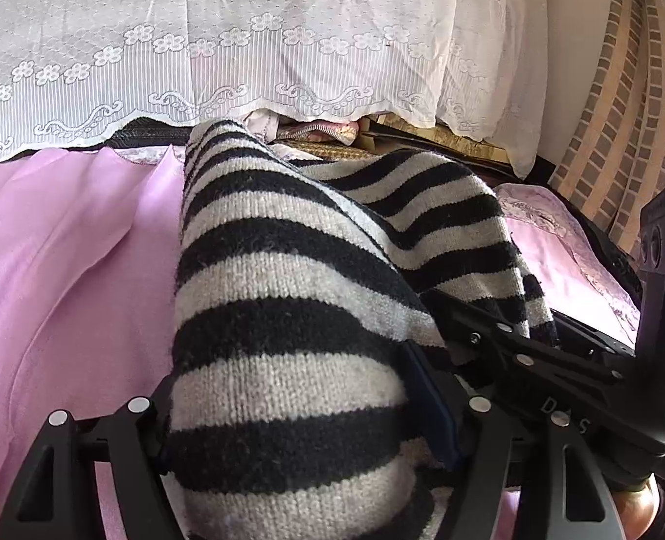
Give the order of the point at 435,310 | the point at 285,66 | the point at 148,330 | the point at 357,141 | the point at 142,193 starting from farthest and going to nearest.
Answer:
1. the point at 357,141
2. the point at 285,66
3. the point at 142,193
4. the point at 148,330
5. the point at 435,310

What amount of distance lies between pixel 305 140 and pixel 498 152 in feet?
1.673

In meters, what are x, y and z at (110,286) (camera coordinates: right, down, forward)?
(-0.165, 0.013, 0.179)

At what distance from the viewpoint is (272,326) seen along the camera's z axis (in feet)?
0.232

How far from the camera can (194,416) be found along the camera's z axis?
0.192ft

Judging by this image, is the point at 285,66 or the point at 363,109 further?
the point at 363,109

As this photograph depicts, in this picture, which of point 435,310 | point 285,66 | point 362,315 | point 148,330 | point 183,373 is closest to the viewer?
point 183,373

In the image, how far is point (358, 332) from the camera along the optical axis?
0.086 m

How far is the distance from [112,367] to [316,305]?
147mm

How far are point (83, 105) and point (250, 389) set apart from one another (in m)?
0.564

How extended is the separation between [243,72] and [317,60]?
0.417 feet

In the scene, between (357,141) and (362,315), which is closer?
(362,315)

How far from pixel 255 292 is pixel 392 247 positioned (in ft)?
0.360

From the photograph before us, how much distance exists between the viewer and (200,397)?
0.061m

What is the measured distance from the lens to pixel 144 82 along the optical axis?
0.357 m

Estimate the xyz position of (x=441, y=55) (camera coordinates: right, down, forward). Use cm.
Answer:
(21.6, -40.1, 43.6)

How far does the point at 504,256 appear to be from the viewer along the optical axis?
136 mm

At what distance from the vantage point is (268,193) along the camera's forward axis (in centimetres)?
10.0

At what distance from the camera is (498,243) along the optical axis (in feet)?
0.453

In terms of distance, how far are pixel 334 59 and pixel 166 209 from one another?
379 mm

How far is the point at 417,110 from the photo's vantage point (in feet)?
1.634

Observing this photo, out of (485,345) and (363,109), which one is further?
(363,109)

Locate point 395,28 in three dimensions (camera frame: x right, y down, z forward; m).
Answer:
(0.124, -0.434, 0.406)
